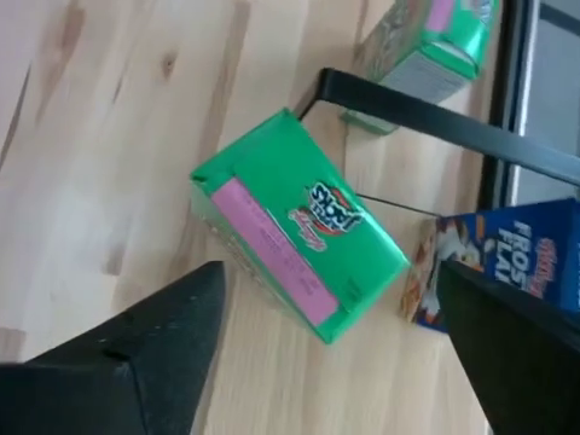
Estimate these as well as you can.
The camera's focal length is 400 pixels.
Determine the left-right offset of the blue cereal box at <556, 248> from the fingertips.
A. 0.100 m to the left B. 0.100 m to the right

B. 0.100 m to the right

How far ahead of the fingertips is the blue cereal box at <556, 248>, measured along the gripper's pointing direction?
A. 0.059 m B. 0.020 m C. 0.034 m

A. 0.059 m

